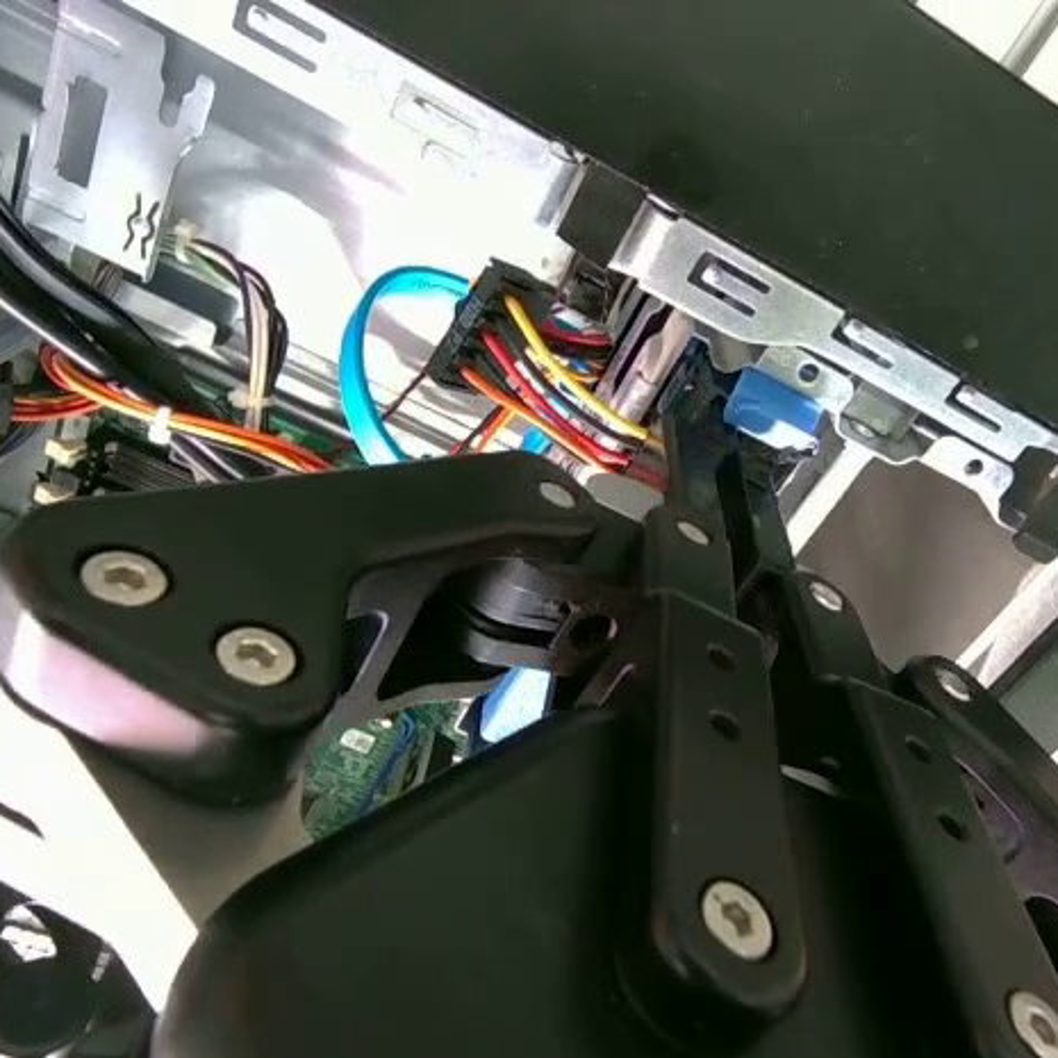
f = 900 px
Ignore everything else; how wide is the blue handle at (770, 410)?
10 mm

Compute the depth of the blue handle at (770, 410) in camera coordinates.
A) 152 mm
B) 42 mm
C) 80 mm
A

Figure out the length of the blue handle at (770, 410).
17 mm

